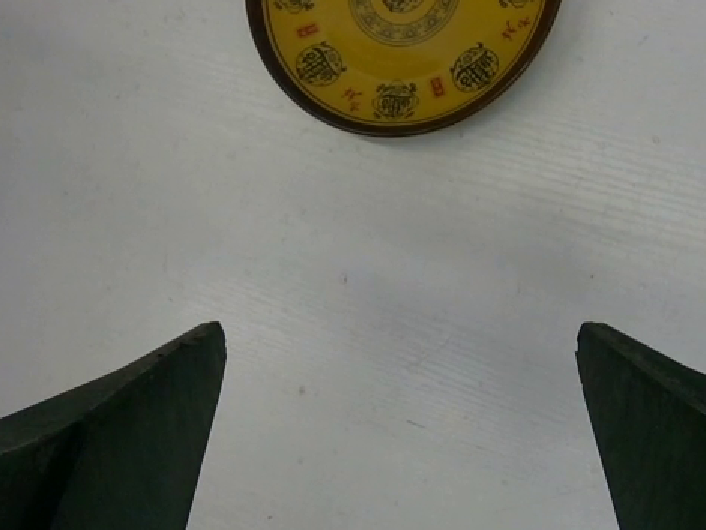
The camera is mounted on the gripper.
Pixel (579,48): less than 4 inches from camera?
no
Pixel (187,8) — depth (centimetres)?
31.6 centimetres
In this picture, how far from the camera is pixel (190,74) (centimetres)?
31.9 centimetres
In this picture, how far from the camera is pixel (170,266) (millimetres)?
331 millimetres
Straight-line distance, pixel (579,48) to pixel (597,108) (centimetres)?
2.9 centimetres
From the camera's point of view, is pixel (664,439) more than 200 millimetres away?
no
